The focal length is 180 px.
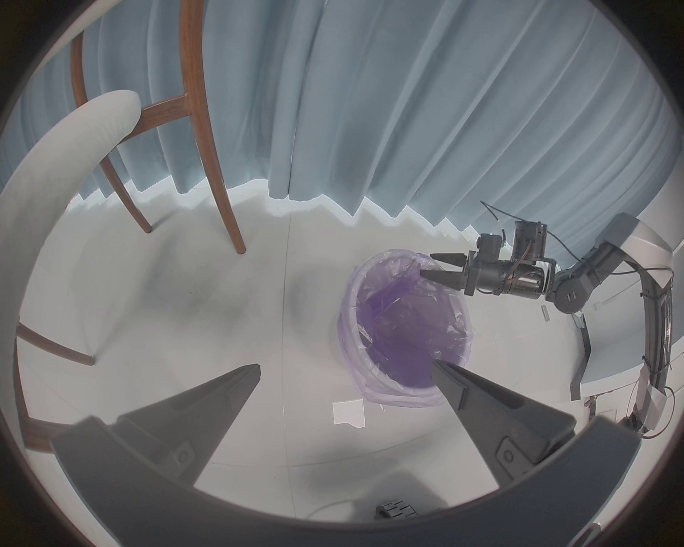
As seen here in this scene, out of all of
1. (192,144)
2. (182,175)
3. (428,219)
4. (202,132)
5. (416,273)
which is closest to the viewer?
(202,132)

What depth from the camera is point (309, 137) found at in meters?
0.399

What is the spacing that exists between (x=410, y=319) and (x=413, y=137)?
0.512 metres

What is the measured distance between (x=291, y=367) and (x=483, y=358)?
2.191ft

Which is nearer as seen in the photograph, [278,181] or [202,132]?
[202,132]

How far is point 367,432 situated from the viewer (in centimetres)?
35.9

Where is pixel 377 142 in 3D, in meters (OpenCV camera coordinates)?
(0.090, -0.327, 0.395)

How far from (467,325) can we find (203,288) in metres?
0.591

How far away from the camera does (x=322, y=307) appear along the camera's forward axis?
478 mm

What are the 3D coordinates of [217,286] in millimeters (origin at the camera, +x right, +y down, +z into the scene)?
(-321, 32, 420)

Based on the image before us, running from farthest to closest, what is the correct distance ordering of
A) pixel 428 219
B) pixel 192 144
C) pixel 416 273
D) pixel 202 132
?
pixel 428 219 > pixel 192 144 > pixel 416 273 > pixel 202 132

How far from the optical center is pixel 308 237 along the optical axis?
1.863ft

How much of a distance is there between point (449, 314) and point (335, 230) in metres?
0.437

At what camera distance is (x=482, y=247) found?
259mm

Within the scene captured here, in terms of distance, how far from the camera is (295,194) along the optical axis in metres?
0.562

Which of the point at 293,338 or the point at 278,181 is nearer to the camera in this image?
the point at 293,338

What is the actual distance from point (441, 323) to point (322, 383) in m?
0.295

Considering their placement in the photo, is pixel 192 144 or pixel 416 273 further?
pixel 192 144

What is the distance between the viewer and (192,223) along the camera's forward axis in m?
0.470

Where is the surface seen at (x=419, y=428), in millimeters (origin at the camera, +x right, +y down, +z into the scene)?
(212, 424, 386)

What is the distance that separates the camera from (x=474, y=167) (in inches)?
19.29

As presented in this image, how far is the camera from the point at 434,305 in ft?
1.062

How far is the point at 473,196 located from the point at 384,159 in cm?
43.2
